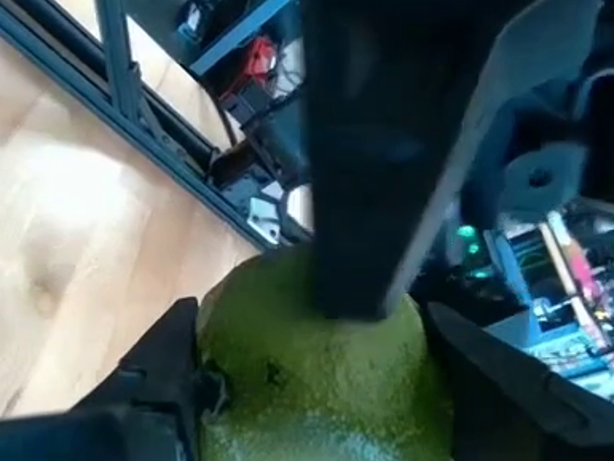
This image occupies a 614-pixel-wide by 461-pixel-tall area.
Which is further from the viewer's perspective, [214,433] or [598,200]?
[598,200]

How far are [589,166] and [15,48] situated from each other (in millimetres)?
477

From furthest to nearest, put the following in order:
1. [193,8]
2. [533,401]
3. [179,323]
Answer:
[193,8], [179,323], [533,401]

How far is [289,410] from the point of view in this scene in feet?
0.255

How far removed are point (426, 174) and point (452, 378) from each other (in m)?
0.036

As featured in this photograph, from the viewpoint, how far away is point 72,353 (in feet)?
1.193

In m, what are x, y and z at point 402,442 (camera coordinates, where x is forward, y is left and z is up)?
(0.083, -0.015, -0.034)

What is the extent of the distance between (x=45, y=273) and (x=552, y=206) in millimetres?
348

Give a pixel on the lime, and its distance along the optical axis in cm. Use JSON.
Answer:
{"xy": [313, 393], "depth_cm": 7.9}

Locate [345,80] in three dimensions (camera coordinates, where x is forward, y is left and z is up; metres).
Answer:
(0.078, -0.006, 0.022)

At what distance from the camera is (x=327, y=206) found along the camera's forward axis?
0.080 m

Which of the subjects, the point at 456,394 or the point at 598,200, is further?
the point at 598,200

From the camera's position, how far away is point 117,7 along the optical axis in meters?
0.440

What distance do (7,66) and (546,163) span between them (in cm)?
45.2

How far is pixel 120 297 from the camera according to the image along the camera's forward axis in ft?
1.391

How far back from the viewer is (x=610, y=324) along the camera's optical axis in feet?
12.994

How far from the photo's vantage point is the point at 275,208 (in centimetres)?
62.0

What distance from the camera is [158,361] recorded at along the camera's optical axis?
7.6cm
